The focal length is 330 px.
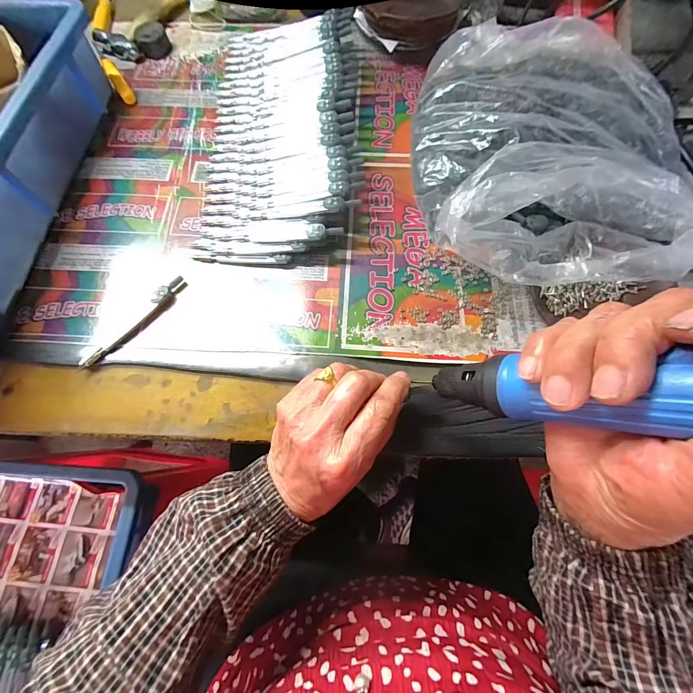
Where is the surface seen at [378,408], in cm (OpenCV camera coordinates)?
(1.9, 3.8, 20.0)

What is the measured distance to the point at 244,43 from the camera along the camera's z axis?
16.64 inches

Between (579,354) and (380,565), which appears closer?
(579,354)

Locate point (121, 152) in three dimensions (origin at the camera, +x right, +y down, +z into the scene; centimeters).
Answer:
(-24.9, -21.4, 36.5)

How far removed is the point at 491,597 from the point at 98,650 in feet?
1.069

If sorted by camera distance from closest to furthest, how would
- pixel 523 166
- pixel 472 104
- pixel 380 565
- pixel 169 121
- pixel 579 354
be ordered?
pixel 579 354 → pixel 523 166 → pixel 472 104 → pixel 169 121 → pixel 380 565

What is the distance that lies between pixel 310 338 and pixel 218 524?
5.98 inches

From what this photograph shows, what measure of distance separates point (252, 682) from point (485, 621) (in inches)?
8.47

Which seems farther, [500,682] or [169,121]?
[169,121]

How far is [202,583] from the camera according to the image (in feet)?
0.708

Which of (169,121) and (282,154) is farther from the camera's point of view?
(169,121)

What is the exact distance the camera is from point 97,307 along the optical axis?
0.984ft

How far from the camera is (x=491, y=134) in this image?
0.301m

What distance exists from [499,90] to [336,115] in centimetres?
15.6

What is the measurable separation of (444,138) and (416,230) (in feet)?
0.310

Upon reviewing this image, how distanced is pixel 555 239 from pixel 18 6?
1.867ft

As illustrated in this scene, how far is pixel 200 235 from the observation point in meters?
0.326

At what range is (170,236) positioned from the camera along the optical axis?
32.9 cm

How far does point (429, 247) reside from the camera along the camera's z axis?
1.056 ft

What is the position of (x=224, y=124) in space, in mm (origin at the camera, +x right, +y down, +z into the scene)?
(-137, -251, 374)

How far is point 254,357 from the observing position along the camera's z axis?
0.280 metres

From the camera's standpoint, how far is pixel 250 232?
0.310 m

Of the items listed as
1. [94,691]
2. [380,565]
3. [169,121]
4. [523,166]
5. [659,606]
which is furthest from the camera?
[380,565]
